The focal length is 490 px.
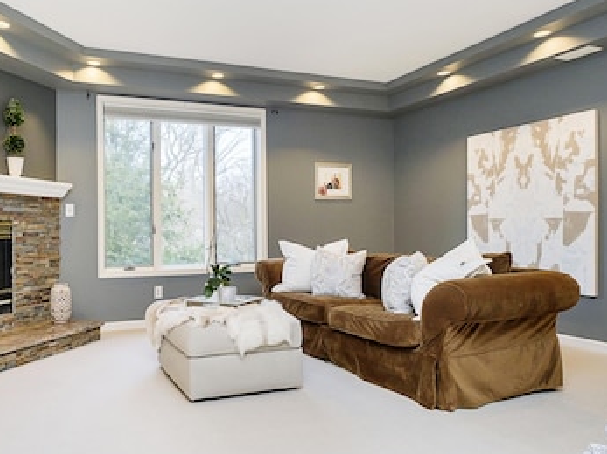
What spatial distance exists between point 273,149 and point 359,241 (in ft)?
5.46

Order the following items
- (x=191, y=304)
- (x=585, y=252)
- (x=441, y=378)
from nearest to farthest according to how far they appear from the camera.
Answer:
(x=441, y=378) < (x=191, y=304) < (x=585, y=252)

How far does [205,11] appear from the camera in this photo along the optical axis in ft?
12.3

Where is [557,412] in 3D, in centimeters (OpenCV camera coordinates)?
(139, 106, 308)

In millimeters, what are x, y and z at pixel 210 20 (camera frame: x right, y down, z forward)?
(-771, -1685, 3919)

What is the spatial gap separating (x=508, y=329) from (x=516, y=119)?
280 centimetres

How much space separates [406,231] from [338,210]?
0.94 metres

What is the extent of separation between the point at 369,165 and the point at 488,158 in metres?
1.50

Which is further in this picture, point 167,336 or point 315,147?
point 315,147

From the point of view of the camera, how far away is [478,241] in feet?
18.6

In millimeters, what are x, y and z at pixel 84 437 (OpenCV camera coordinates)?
(-1101, 1065, 2292)

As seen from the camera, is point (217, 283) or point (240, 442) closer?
point (240, 442)

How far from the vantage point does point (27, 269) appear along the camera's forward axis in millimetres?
4081

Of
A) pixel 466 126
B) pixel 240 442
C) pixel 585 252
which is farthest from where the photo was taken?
pixel 466 126

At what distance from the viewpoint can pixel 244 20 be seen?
3975 millimetres

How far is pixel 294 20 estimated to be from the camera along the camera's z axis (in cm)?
406

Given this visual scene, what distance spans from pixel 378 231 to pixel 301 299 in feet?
9.05

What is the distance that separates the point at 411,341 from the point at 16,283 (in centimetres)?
330

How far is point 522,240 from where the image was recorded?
5.22 m

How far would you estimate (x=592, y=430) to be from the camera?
2.82m

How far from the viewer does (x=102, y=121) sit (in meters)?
4.76

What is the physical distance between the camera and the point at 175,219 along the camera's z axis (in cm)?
523
